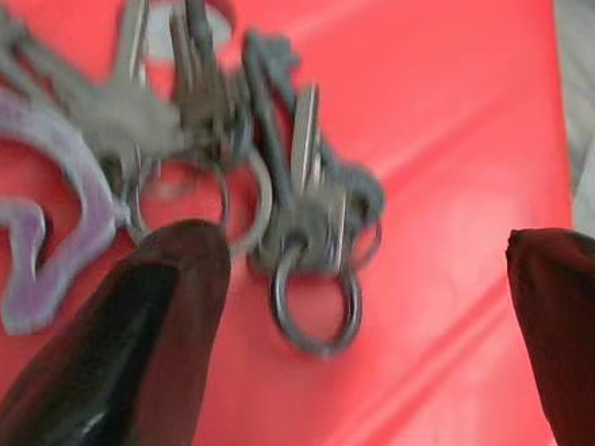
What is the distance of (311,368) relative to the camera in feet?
0.417

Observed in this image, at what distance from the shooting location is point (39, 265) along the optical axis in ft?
0.369

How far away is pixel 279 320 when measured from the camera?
0.120 metres

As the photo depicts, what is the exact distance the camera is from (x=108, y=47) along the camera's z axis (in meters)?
0.142

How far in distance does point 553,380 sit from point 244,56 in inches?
4.30

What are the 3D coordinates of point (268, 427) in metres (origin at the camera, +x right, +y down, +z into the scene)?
(-0.006, 0.045, 0.120)

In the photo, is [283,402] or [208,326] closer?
[208,326]

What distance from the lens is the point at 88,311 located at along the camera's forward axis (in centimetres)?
6.9

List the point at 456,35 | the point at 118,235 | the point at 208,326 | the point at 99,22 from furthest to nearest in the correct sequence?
1. the point at 456,35
2. the point at 99,22
3. the point at 118,235
4. the point at 208,326

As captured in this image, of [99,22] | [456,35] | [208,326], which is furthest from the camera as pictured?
[456,35]

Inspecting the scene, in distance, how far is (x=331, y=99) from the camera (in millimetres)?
158

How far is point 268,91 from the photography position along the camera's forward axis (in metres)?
0.143

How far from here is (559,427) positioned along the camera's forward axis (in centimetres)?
8.1

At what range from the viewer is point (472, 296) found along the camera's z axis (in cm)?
14.7

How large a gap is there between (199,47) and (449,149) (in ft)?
0.259

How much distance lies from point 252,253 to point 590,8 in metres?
0.889

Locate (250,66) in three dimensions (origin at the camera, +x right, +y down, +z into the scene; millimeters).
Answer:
(-12, -41, 143)

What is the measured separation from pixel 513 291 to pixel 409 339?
0.142ft

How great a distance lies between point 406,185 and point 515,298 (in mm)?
62

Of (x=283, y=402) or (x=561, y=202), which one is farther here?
(x=561, y=202)

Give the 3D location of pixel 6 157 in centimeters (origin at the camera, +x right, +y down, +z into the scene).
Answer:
(-6.4, -1.5, 12.5)

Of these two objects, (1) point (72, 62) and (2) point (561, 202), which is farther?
(2) point (561, 202)

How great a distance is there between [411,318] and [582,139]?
2.406ft
